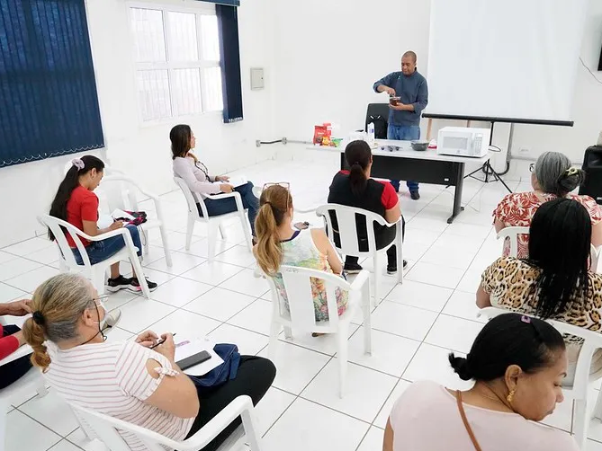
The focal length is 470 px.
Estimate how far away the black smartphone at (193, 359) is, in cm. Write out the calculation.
Edge pixels: (178, 366), (209, 353)
True size across the line of sight ≈ 12.7 cm
Size in the image = √((209 − 178)² + (366 − 353)²) = 34 px
Depth = focal length × true size ÷ size in the image = 470 × 12.7 ÷ 34 = 175.6 cm
